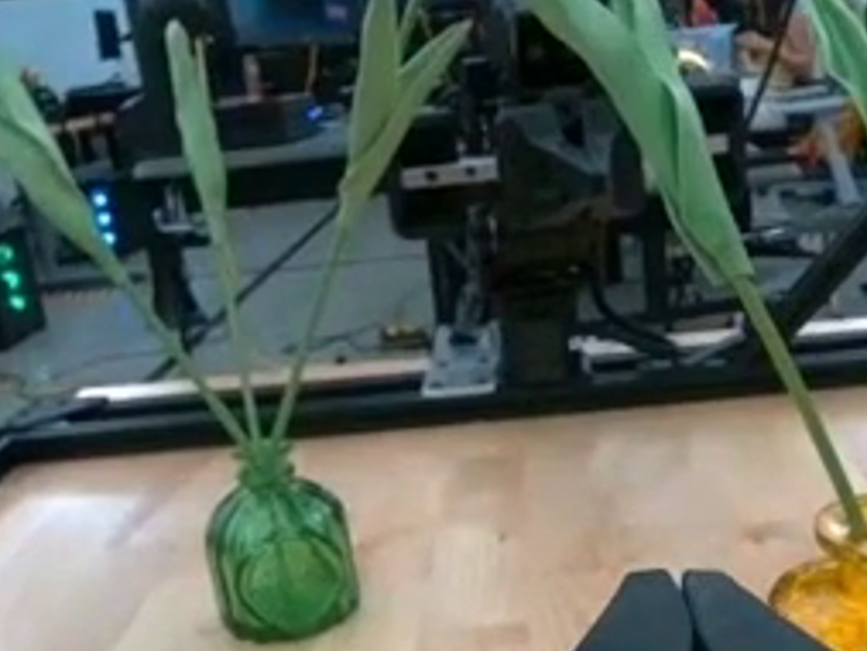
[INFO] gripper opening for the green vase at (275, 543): 62 millimetres
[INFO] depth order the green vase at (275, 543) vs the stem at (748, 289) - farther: the green vase
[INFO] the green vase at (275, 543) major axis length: 89 millimetres
